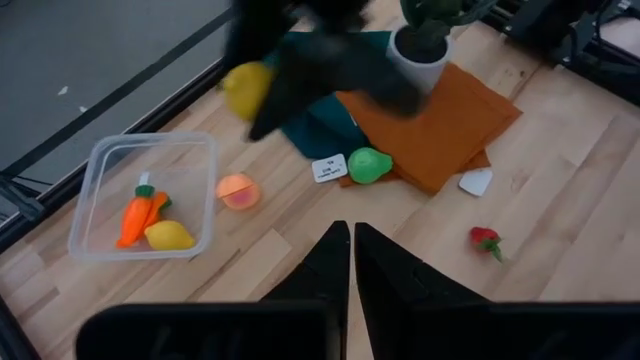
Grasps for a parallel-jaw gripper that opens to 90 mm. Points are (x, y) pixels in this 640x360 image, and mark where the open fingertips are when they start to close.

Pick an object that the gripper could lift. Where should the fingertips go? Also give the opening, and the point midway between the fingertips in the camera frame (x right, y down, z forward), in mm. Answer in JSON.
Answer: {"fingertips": [[472, 260], [498, 227]], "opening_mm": 63, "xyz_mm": [221, 82, 436]}

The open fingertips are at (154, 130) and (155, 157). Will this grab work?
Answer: Yes

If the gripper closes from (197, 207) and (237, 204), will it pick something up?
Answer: Yes

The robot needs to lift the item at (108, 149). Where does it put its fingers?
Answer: [[147, 281], [148, 239]]

